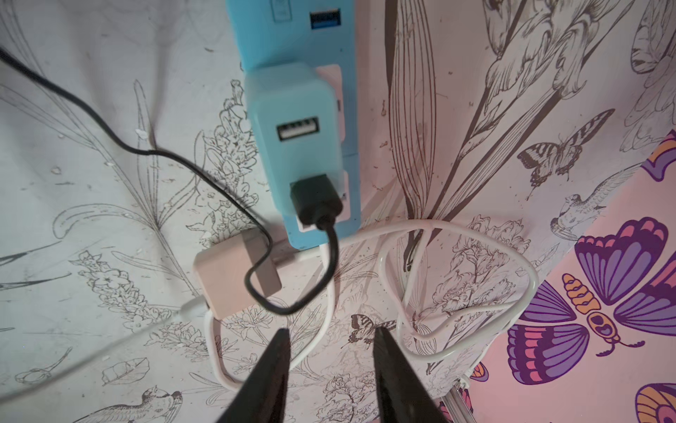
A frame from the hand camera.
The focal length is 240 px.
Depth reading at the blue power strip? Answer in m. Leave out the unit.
0.093

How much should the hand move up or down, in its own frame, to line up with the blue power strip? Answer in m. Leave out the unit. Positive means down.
-0.104

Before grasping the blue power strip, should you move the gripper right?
No.

